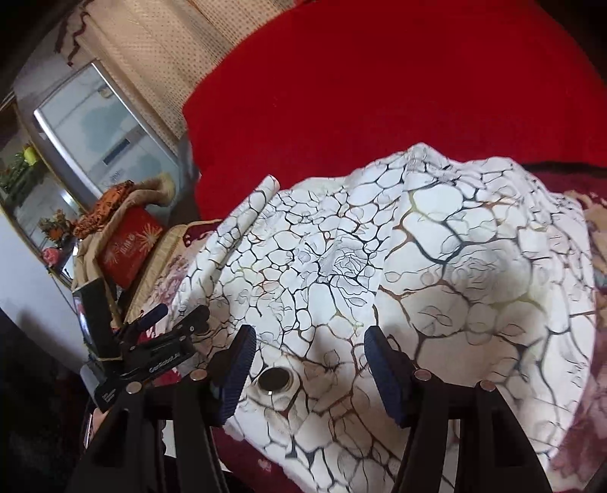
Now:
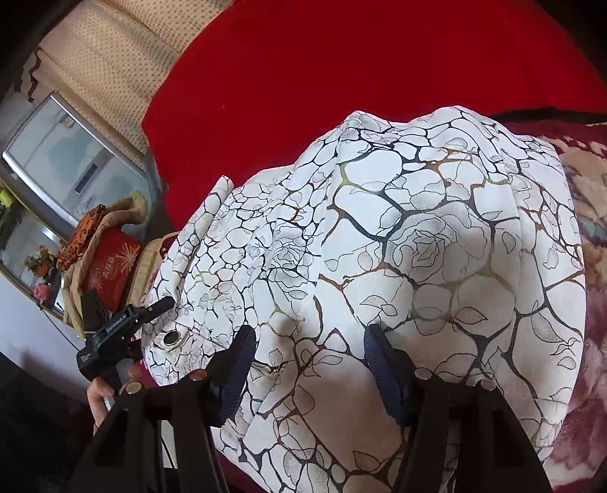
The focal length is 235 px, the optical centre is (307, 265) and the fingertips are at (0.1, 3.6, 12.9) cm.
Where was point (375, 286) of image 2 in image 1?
[433, 299]
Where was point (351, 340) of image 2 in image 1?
[405, 345]
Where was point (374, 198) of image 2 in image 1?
[438, 226]
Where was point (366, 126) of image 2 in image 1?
[430, 160]
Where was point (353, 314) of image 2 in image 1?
[408, 322]
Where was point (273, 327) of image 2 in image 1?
[332, 329]
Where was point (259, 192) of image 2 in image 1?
[308, 199]
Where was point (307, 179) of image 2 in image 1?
[371, 198]
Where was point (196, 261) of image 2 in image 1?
[237, 255]
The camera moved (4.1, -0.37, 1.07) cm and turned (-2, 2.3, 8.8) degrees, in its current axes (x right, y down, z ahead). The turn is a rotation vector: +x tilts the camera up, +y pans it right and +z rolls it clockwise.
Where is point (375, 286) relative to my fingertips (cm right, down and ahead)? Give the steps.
Match in image 1: (433, 299)
Lens distortion: too large to triangulate
Depth by eye ≈ 12.3 cm
Right of the camera ≈ 3.7 cm
Down from the camera ≈ 1.2 cm
From the fingertips = (right, down, depth) - fingertips = (3.7, 1.2, 12.3) - (0.1, 3.6, 12.9) = (3.6, -2.4, -0.6) cm
Is that point where the fingertips would close? no
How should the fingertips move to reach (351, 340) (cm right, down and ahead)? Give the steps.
Match in image 1: (405, 345)
Lens distortion: too large to triangulate
Depth by eye ≈ 12.3 cm
Right of the camera ≈ 2.4 cm
Down from the camera ≈ 4.1 cm
From the fingertips = (right, down, depth) - fingertips = (2.4, 4.1, 12.3) - (0.1, 3.6, 12.9) = (2.3, 0.5, -0.6) cm
Is that point where the fingertips would close? maybe
